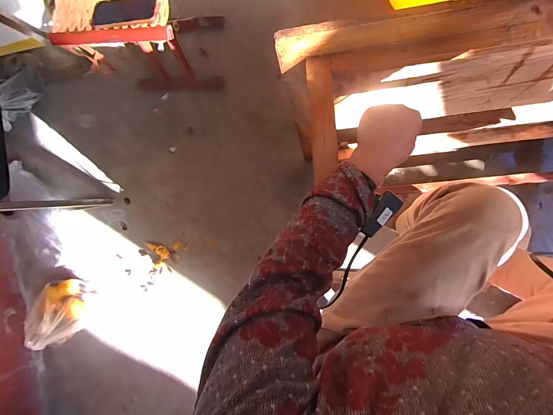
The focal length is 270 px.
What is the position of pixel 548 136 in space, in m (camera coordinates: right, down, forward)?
(0.719, -0.188, 0.687)

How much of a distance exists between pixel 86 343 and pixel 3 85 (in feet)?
3.225

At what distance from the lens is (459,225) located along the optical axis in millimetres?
387

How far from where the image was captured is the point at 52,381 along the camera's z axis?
122.2 cm

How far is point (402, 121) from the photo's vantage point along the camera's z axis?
0.371 meters

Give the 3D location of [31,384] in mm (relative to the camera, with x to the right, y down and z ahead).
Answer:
(-1046, 754, 1230)

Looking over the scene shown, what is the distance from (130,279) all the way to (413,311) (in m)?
1.002

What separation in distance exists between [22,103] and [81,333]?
3.014ft

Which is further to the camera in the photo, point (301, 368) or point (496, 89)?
point (496, 89)

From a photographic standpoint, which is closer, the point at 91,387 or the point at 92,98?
the point at 92,98

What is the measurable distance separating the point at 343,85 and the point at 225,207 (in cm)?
56.1

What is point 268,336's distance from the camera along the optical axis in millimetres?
250

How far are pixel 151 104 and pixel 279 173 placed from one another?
524 mm

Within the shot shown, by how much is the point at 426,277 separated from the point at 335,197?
0.209 meters

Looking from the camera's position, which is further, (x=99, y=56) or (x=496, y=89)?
(x=99, y=56)

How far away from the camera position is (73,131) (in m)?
1.051

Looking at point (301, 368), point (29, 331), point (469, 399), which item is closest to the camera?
point (469, 399)

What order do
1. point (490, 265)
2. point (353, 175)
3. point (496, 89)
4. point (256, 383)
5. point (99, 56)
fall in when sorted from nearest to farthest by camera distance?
point (256, 383) → point (353, 175) → point (490, 265) → point (496, 89) → point (99, 56)

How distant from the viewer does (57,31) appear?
2.194 ft

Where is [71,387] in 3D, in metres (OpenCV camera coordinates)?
(-0.832, 0.730, 1.166)

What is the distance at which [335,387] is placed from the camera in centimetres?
23.8

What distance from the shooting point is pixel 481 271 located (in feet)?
1.276

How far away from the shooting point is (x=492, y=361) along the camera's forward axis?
20.8cm
